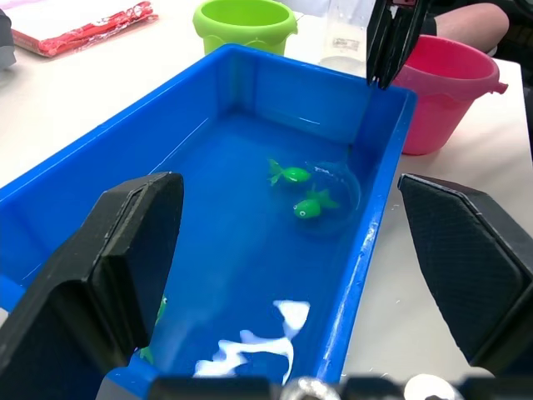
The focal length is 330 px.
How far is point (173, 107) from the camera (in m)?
0.264
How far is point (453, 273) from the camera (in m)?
0.071
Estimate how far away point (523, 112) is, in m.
0.404
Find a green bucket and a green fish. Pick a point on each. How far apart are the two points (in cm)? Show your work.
Green bucket: pixel (261, 31), depth ~ 29.4 cm
Green fish: pixel (293, 174), depth ~ 27.3 cm
Difference across the image ~ 13.4 cm
Depth difference = 29.4 - 27.3 = 2.1 cm
Total distance = sqrt(difference across the image**2 + depth difference**2) = sqrt(13.4**2 + 2.1**2) = 13.6 cm
